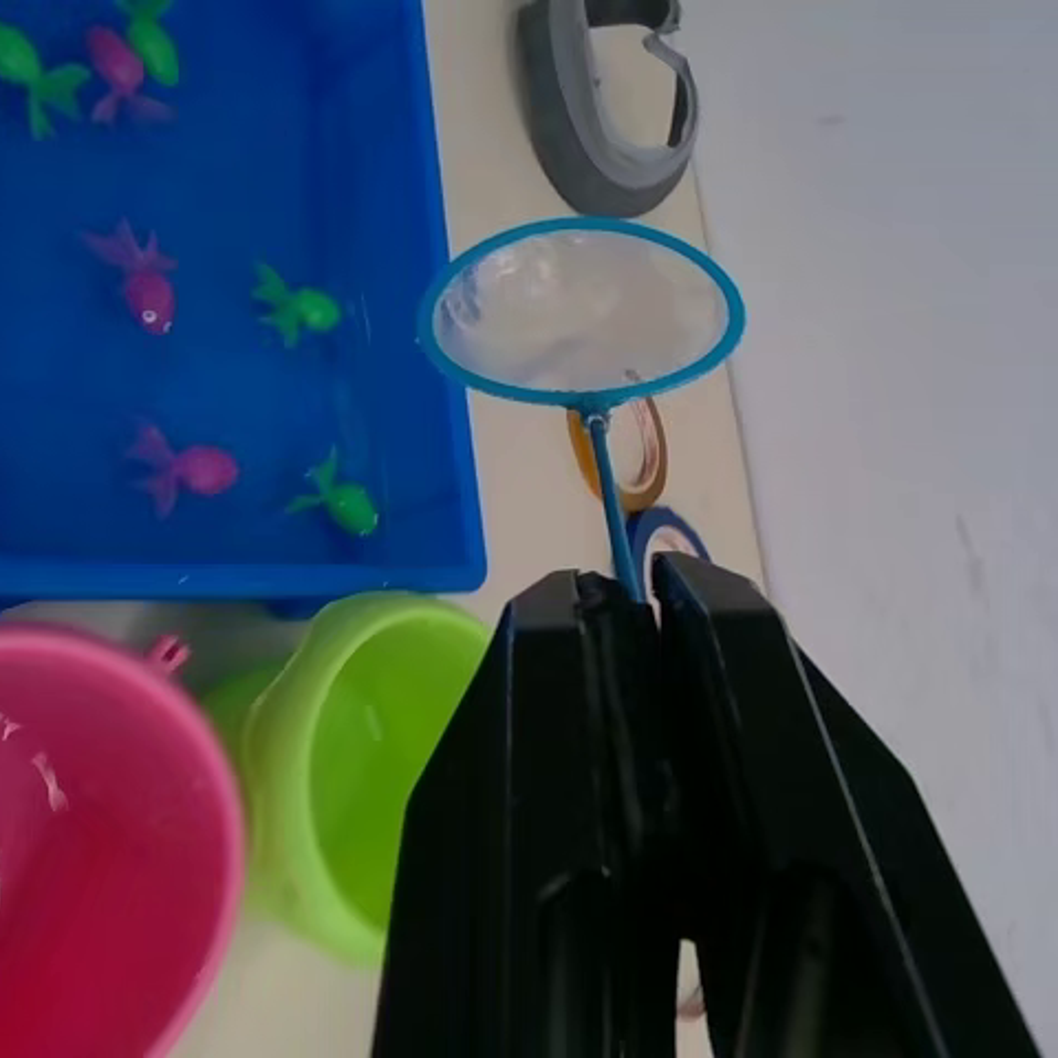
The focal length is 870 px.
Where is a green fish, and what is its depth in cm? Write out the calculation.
Pixel: (314, 309)
Edges: (253, 294), (324, 329)
Apparent size = √((324 - 253)² + (329 - 294)²) = 79 px
Physical size ≈ 2.9 cm
Depth = focal length × physical size / apparent size = 870 × 2.9 / 79 = 31.9 cm
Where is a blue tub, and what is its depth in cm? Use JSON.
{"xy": [20, 380], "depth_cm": 25.4}
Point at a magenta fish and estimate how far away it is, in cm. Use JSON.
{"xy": [117, 65], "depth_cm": 28.9}
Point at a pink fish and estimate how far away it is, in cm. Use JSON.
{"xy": [148, 292], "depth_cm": 28.8}
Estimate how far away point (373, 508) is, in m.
0.34
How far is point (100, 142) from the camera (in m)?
0.29
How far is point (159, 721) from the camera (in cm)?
20.6
